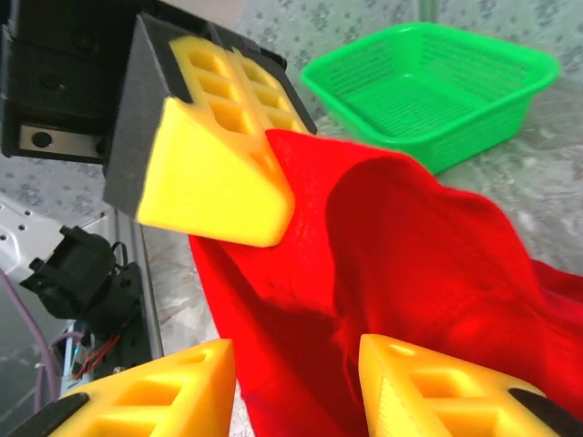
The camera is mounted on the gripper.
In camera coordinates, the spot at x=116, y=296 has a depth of 450 mm.
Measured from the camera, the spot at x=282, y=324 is 110 mm away.
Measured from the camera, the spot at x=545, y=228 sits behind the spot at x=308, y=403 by 289 mm.
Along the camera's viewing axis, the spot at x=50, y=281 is 373 mm out.
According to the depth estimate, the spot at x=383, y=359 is 76 mm from the camera.
